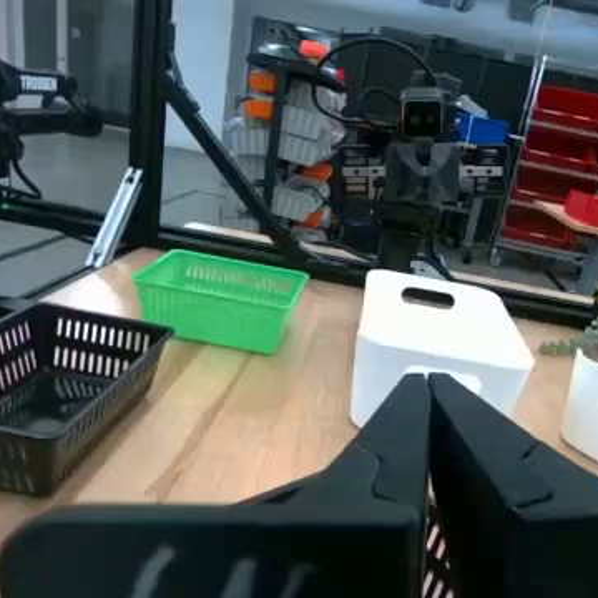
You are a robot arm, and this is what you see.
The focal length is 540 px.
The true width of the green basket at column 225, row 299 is 14.1cm.
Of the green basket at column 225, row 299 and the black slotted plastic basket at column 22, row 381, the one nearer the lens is the black slotted plastic basket.
